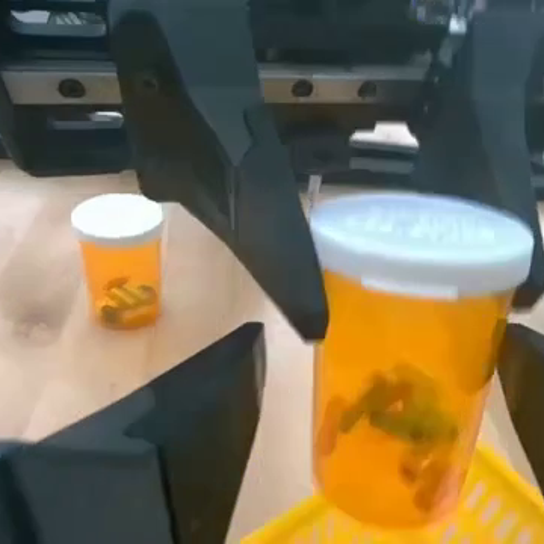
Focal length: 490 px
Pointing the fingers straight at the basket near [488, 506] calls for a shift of 5 cm right and 10 cm down.
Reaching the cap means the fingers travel 1 cm right, 3 cm up and 1 cm back.
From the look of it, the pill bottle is 10 cm from the camera.
